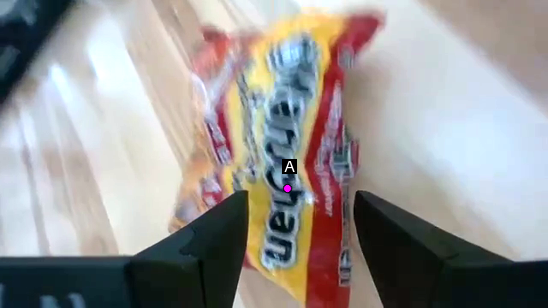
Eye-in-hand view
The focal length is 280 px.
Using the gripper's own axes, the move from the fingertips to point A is 6 mm to the left, 3 mm up and 7 mm forward.
